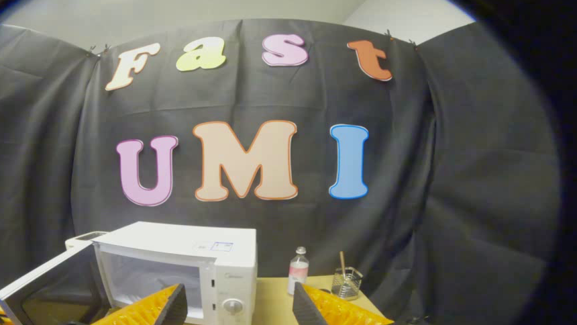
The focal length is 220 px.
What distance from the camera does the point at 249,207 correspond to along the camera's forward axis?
741mm

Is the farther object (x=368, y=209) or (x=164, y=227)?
(x=368, y=209)

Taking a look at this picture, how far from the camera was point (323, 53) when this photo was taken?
0.835 metres

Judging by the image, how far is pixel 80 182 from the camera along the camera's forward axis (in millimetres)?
593

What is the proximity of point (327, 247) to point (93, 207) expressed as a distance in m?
0.995

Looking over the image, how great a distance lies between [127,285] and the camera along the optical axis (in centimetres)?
38.4

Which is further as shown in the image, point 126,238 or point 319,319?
point 126,238

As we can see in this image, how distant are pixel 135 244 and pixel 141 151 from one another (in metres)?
0.464

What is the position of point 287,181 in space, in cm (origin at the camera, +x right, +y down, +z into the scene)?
(-0.3, 7.7, 76.6)

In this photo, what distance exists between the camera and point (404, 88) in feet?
2.788

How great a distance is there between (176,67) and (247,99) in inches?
14.41

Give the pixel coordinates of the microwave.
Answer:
(186, 272)

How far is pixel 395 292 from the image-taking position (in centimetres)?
76.5

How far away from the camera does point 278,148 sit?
77.2 cm

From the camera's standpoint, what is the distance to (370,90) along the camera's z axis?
0.837 metres

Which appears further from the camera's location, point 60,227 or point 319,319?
point 60,227

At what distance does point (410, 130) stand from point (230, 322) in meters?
0.992

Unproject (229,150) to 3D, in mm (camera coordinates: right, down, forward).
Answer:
(-210, -51, 748)
